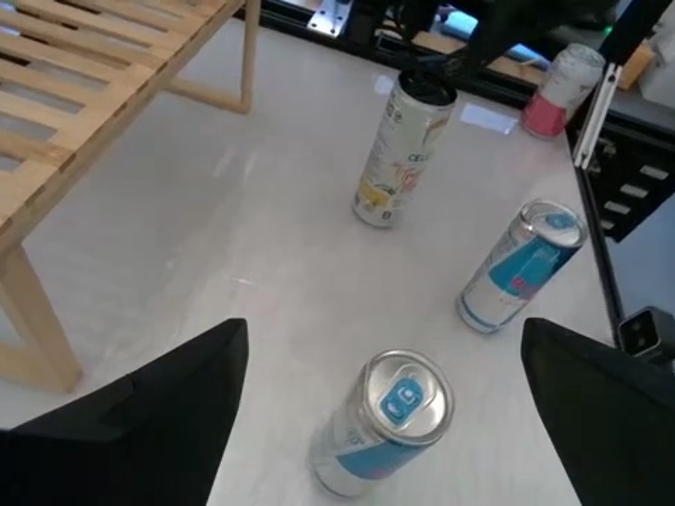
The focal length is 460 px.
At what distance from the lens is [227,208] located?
1.514 feet

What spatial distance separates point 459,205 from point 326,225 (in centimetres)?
17.4

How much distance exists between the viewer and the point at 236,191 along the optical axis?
479 millimetres

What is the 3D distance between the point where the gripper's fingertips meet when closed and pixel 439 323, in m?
0.34

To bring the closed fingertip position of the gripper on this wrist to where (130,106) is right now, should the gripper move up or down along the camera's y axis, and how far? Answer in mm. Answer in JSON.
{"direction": "up", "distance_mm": 110}

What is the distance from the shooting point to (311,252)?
17.73 inches

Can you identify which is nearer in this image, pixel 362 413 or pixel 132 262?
pixel 362 413

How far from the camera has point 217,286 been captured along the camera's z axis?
0.40m

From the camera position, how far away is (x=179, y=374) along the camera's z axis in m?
0.07

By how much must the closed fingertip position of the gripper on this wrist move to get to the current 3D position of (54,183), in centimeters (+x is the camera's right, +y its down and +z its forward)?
(-15.3, -5.5, 11.8)

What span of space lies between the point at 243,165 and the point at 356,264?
0.566ft

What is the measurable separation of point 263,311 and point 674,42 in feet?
12.61

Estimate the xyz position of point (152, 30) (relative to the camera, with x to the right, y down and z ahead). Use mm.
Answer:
(-133, -160, 326)

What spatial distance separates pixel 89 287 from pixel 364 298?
237 millimetres

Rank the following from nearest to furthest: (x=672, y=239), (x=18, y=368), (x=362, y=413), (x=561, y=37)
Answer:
(x=362, y=413) < (x=18, y=368) < (x=561, y=37) < (x=672, y=239)

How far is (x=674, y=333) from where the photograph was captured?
1.375 feet

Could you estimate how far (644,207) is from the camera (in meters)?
0.81

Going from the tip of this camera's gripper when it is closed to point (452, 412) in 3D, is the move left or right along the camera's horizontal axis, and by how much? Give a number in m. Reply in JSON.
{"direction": "right", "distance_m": 0.048}

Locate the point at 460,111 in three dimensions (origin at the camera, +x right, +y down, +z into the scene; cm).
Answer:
(18.5, -21.3, 68.7)

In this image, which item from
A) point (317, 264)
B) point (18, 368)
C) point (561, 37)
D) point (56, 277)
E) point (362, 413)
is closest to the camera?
point (362, 413)

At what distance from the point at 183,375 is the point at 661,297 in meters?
2.29

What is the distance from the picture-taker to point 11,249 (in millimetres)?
212

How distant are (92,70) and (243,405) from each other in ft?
0.82

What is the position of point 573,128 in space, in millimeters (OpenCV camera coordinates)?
(374, -198, 720)

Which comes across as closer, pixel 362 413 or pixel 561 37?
pixel 362 413

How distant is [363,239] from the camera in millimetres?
477

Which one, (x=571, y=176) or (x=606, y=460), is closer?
(x=606, y=460)
